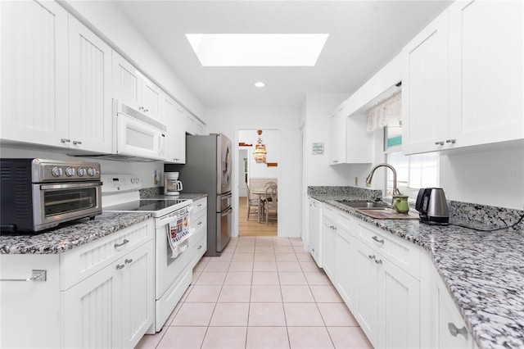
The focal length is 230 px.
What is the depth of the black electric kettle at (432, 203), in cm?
135.4
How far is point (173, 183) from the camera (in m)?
3.021
